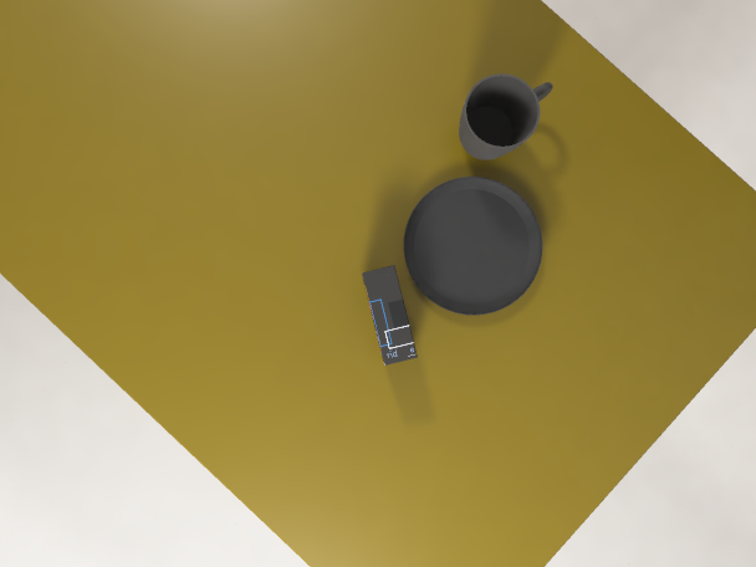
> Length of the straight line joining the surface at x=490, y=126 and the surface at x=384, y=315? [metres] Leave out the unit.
0.27
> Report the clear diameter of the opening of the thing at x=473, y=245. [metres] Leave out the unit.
0.17
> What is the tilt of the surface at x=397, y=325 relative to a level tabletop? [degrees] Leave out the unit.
0
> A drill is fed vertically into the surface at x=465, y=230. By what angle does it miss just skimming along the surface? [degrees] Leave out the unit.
90
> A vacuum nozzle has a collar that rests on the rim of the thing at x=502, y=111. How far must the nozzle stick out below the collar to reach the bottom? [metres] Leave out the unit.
0.09
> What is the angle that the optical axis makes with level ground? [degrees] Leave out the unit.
87
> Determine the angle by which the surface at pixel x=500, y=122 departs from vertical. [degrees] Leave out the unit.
89
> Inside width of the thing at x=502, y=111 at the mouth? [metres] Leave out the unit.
0.08
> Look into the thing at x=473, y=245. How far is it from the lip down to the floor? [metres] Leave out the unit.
0.01
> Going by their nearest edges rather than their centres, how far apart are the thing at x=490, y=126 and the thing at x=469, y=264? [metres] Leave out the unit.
0.02
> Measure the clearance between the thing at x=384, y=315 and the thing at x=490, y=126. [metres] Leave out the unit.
0.16
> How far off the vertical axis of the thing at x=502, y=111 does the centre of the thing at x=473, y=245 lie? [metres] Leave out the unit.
0.14
